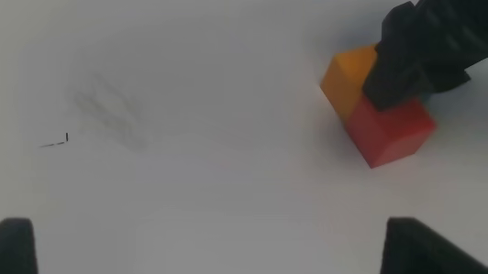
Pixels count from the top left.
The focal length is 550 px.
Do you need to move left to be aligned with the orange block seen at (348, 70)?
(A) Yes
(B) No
B
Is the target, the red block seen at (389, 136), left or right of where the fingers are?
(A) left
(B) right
B
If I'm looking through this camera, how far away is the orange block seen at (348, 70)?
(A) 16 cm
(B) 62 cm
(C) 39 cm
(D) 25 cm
C
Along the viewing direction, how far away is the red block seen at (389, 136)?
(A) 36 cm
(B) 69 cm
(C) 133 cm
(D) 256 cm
A
